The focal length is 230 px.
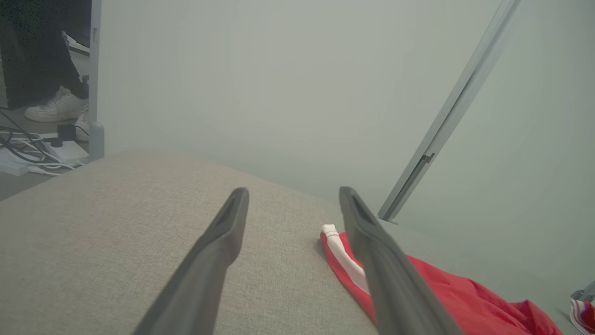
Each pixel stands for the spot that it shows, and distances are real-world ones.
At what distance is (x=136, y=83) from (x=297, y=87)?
1.457 ft

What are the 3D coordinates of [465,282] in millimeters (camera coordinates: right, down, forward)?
(228, 145, 305)

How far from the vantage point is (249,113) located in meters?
0.655

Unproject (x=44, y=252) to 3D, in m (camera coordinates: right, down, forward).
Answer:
(-0.221, 0.067, 0.187)

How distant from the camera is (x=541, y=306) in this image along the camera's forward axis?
37.5cm

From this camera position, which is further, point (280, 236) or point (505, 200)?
point (505, 200)

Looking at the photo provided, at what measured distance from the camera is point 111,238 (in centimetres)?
22.0

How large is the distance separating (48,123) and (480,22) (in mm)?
1686

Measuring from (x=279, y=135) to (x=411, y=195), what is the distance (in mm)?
481

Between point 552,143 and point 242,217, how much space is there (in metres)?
0.989

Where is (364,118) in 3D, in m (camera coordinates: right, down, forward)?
(0.191, -0.167, 0.659)

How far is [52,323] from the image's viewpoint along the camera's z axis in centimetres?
14.7

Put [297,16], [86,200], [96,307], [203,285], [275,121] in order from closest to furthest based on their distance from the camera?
[203,285] < [96,307] < [86,200] < [297,16] < [275,121]

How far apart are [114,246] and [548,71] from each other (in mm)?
1015

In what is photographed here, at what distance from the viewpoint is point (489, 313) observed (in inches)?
10.57

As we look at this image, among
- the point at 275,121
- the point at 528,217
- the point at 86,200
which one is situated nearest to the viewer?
the point at 86,200

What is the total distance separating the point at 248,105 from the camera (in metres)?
0.645

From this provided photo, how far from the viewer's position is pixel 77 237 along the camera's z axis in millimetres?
209

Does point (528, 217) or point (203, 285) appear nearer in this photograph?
point (203, 285)

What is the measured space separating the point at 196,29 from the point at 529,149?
101.2 cm

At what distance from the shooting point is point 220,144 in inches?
27.22

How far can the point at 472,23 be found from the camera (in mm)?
559

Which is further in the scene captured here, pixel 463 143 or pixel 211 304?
pixel 463 143
